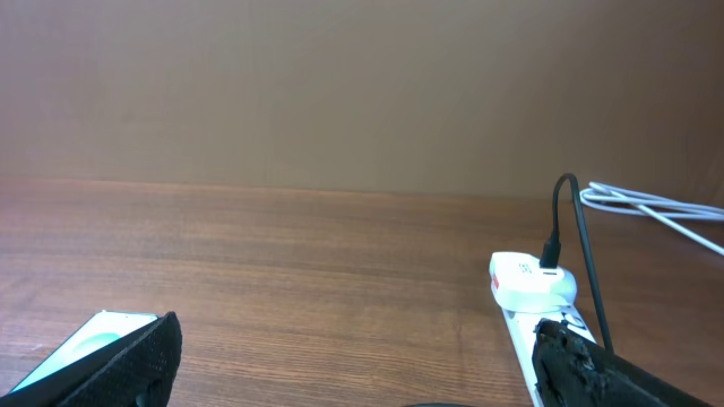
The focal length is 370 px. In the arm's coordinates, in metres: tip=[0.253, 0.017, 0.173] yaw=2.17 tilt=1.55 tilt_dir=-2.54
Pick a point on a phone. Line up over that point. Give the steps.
Phone: at (109, 326)
Spot straight below the gripper: below the image
Offset right in the image ≈ -0.232 m
Offset up in the image ≈ 0.182 m
Image right, in the arm's axes = (cos(yaw), sin(yaw)) = (cos(2.17), sin(2.17)) = (-0.564, 0.826)
Image up, in the arm's axes = (-sin(yaw), cos(yaw)) = (-0.826, -0.564)
Move = offset right * image right + offset up * image up = -0.232 * (-0.564, 0.826) + 0.182 * (-0.826, -0.564) = (-0.019, -0.294) m
New position = tip + move = (0.253, 0.017) + (-0.019, -0.294) = (0.234, -0.277) m
Distance to move = sqrt((-0.019)^2 + (-0.294)^2) = 0.295 m
Lined up before the move (within 0.02 m)? 0.295 >= 0.02, so no
